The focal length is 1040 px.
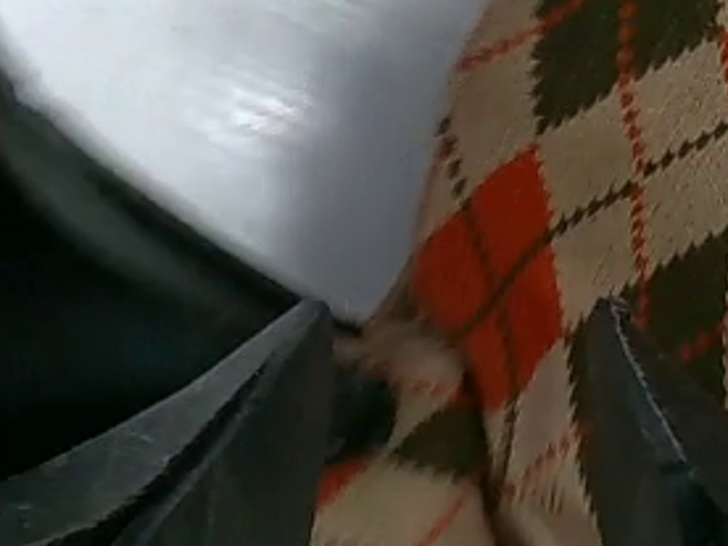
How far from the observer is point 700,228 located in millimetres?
177

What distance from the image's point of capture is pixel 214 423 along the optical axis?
103 mm

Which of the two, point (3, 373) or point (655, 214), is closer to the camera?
point (3, 373)

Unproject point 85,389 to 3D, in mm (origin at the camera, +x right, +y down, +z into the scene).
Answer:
(-37, 16, 147)

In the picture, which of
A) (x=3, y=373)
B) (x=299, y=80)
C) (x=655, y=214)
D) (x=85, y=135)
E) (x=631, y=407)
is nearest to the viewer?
(x=631, y=407)

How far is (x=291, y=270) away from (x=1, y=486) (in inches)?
5.63

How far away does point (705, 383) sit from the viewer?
0.18m

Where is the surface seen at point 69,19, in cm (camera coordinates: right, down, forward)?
(-6.8, -5.9, 24.8)

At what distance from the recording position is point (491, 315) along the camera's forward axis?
0.19m

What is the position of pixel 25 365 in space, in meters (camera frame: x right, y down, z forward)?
(-0.043, 0.012, 0.140)

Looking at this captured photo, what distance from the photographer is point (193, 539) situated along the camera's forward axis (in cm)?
9.0

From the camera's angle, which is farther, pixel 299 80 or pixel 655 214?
pixel 299 80

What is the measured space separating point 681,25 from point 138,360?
10.2cm

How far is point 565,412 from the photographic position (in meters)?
0.20

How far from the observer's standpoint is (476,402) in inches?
7.56

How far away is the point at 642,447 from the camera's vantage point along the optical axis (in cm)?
9.4

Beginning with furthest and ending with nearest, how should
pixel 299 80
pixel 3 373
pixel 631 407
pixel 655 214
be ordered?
pixel 299 80
pixel 655 214
pixel 3 373
pixel 631 407

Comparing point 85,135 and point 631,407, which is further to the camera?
point 85,135

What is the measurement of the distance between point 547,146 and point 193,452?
4.18 inches

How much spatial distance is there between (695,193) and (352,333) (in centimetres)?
7.0

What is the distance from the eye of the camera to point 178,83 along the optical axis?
0.24 meters

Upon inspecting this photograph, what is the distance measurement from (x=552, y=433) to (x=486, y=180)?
50 mm

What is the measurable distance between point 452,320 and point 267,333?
0.06 meters
